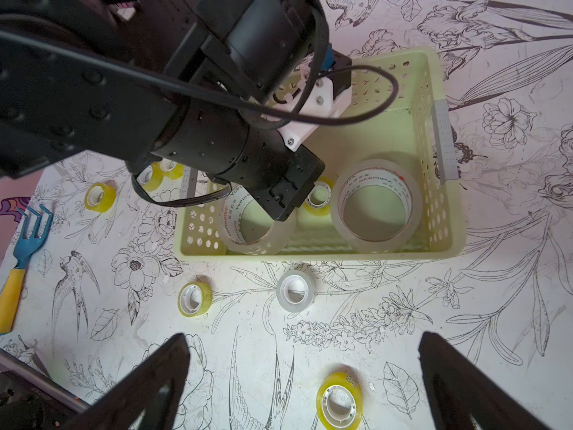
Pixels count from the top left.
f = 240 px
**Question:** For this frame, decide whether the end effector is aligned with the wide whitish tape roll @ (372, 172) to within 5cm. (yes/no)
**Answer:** No

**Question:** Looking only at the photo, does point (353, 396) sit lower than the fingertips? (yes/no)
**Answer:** Yes

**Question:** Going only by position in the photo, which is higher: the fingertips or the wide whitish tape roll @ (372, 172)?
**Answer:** The wide whitish tape roll @ (372, 172)

